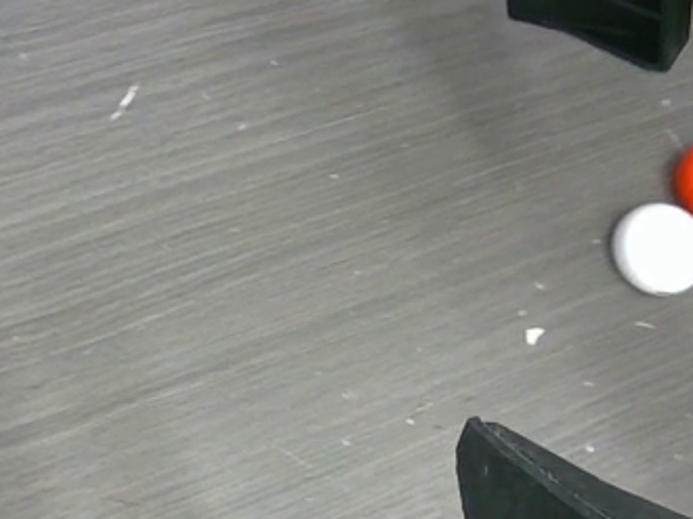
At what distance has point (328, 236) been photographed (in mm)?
423

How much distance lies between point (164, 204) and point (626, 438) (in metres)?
0.261

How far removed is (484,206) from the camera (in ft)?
1.489

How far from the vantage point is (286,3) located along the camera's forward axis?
46.0cm

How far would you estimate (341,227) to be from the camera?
1.399 ft

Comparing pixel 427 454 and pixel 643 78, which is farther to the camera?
pixel 643 78

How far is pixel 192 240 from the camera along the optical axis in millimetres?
401

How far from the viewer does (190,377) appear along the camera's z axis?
14.92 inches

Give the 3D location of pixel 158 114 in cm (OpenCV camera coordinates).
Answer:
(-9.6, -7.4, 41.8)

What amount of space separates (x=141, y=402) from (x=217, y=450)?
0.137ft

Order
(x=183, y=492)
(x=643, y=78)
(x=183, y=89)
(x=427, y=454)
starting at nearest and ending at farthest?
1. (x=183, y=492)
2. (x=427, y=454)
3. (x=183, y=89)
4. (x=643, y=78)

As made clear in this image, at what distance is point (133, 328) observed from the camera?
37.9 centimetres

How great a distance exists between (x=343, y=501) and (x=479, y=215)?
168 millimetres

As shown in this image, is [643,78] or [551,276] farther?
[643,78]

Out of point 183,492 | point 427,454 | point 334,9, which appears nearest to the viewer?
point 183,492

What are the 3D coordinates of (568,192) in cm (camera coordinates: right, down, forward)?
(11.8, -3.5, 47.2)

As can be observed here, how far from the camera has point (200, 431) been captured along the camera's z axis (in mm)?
372

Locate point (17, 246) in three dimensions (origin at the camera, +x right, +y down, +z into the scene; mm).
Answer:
(-155, -7, 375)

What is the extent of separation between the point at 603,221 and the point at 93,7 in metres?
0.295

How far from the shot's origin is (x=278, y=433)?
0.383 m

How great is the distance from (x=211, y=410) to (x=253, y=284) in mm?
66

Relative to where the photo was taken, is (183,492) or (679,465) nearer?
(183,492)

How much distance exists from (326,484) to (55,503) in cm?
12.5
